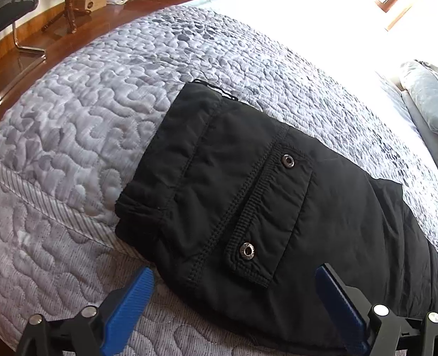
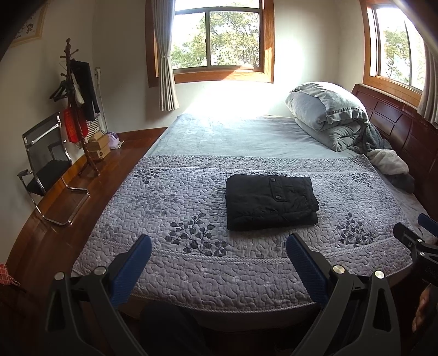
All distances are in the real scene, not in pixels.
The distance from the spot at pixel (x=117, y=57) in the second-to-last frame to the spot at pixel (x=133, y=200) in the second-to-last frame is 24.5 cm.
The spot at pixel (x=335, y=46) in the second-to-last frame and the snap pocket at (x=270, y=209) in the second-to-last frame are 112.3 cm apart.
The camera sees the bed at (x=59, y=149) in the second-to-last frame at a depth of 15.9 cm.
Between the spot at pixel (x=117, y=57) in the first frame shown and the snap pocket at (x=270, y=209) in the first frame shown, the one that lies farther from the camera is the spot at pixel (x=117, y=57) in the first frame shown.
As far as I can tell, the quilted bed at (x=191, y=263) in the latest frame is 44.3 cm from the camera.
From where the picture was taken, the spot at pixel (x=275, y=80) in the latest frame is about 182.4 cm away.
